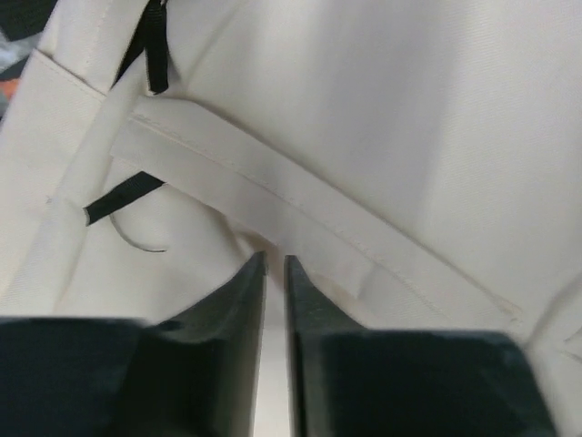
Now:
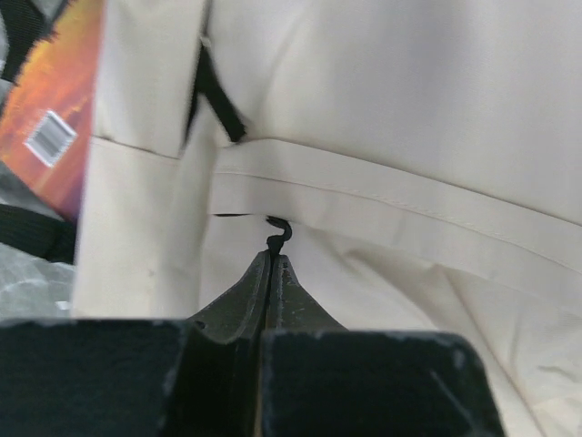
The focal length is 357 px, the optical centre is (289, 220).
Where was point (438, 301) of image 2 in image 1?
hidden
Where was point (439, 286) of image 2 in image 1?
hidden
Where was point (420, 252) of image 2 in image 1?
hidden
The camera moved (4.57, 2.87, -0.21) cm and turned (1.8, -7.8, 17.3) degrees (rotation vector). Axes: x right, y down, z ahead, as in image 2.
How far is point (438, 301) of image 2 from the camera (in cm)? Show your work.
In image 1: hidden, so can't triangulate
Estimated depth ≈ 18.1 cm
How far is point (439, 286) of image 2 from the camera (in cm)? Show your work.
In image 1: hidden, so can't triangulate
Estimated depth ≈ 18.0 cm
